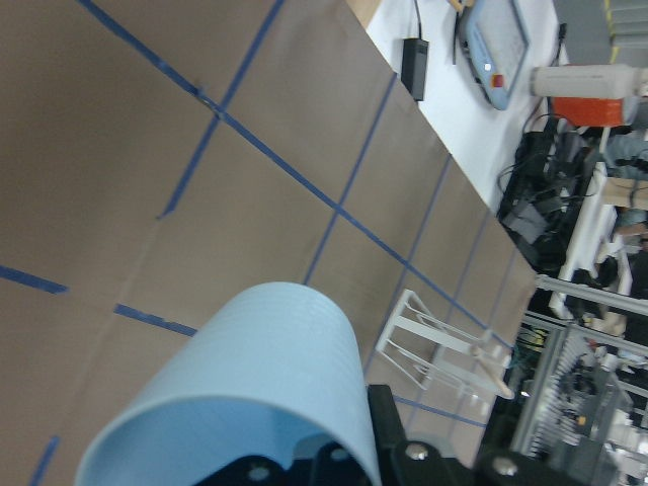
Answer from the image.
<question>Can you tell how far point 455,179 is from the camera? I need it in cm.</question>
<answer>Approximately 94.5 centimeters.</answer>
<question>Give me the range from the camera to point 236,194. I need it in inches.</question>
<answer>Around 22.3 inches.</answer>
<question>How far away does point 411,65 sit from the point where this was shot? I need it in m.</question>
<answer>It's 0.828 meters away.</answer>
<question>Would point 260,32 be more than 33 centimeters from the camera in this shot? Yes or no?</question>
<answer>Yes</answer>
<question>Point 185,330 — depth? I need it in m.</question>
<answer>Maybe 0.555 meters.</answer>
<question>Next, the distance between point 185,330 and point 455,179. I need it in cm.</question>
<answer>That's roughly 62.2 centimeters.</answer>
